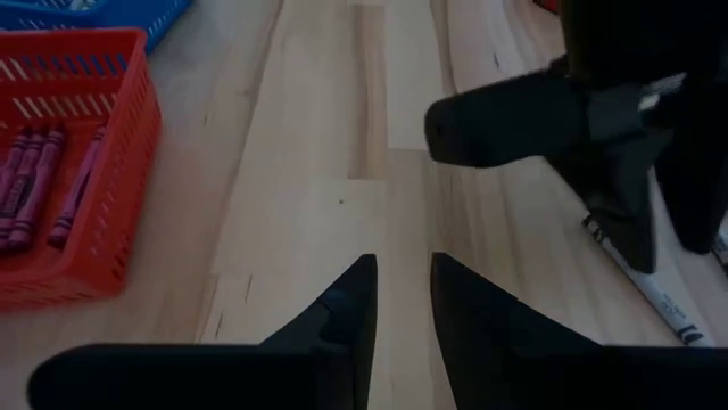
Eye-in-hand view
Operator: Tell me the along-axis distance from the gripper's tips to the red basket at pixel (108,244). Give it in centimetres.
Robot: About 5.6cm
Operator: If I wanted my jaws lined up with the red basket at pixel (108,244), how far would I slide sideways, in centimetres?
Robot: Left 13.1cm
